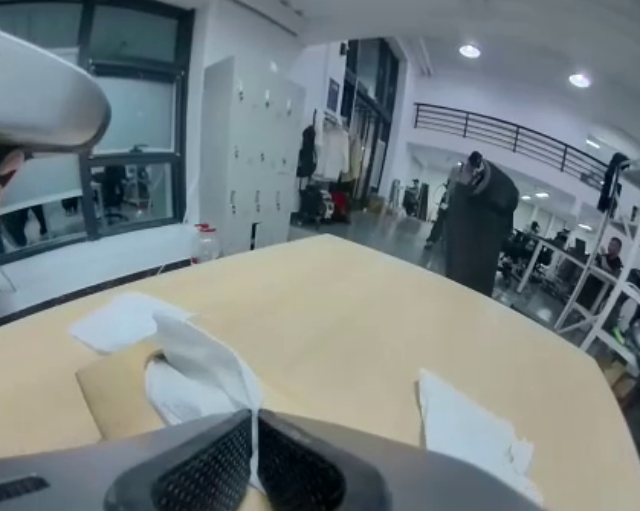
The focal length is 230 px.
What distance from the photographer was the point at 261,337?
0.935ft

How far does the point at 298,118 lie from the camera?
2139 mm

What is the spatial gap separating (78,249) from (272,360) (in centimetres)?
210.5

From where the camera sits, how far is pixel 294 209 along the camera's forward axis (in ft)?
10.564

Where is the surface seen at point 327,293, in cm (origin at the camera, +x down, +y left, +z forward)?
(7.2, -1.6, 44.3)

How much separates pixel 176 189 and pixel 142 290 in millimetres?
2176

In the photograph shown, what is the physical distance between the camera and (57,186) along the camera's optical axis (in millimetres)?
1064

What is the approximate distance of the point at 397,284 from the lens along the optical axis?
0.567 meters

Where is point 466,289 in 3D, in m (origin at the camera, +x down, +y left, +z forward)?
(0.084, -0.439, 0.666)

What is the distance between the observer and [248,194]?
1.911 m

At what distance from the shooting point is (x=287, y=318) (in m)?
0.341

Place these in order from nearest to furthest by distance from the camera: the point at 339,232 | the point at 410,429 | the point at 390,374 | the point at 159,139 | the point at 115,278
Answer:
the point at 410,429
the point at 390,374
the point at 115,278
the point at 159,139
the point at 339,232

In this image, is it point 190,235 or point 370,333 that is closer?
point 370,333

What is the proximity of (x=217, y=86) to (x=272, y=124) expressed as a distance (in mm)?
542

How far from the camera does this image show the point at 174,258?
1906 mm

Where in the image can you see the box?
(116, 395)

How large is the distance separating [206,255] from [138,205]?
0.933 m

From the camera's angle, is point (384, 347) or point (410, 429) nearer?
point (410, 429)
